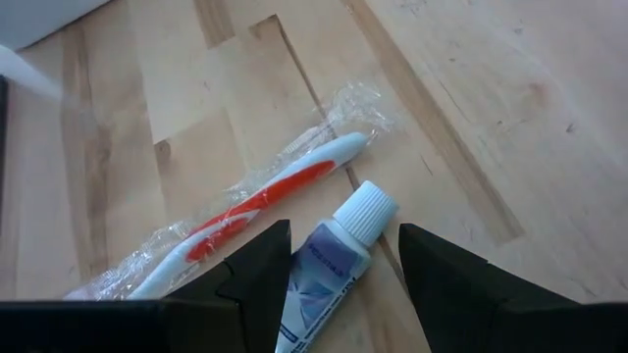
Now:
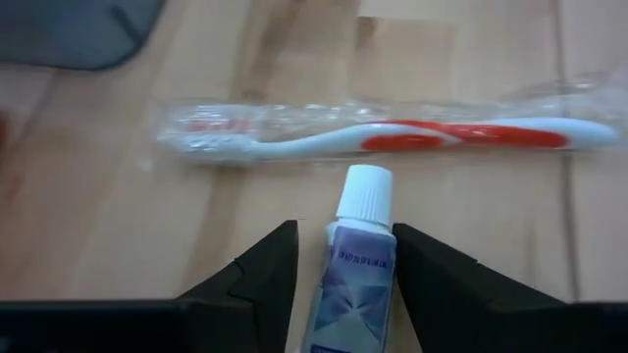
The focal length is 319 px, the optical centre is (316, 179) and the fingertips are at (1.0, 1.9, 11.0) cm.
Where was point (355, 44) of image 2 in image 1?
[159, 170]
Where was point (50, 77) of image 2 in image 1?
out of view
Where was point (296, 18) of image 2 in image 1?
[108, 175]
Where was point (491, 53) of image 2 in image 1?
[259, 115]
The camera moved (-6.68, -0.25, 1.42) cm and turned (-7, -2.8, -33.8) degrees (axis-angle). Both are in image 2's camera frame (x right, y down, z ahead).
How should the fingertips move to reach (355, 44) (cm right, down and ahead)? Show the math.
Same point in image 1: (159, 170)
Lens distortion: small
Corrected for the turn = (159, 170) rotated by (7, 2.8, 33.8) degrees = (216, 51)
Parallax in x = 216 - 355 = -139 px
Pixels from centre = 216 - 316 = -100 px
Depth = (focal length · move right - pixels from centre · move ahead) / parallax = (319 · (-6.68) - (-100) · 1.42) / (-139) = (-2130.92 - (-142)) / (-139) = -1988.92 / (-139) = 14.3 cm
Right of the camera = (x - centre x) · depth / focal length = (355 - 316) · 14.3 / 319 = 1.7 cm
Down from the camera = (y - centre y) · depth / focal length = (44 - 179) · 14.3 / 319 = -6.1 cm
From the fingertips = (right, down, depth) - fingertips = (1.7, -6.1, 14.3) - (1.0, 1.9, 11.0) = (0.7, -8.0, 3.3) cm
Between the fingers? no
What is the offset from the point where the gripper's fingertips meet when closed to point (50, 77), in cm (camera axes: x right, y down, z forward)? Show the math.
Same point in image 1: out of view, so can't triangulate
Depth by eye ≈ 15.6 cm
Right of the camera ≈ -13.2 cm
Down from the camera ≈ -5.0 cm
From the fingertips = (right, down, depth) - fingertips = (-13.2, -5.0, 15.6) - (1.0, 1.9, 11.0) = (-14.2, -6.9, 4.6) cm
Between the fingers? no
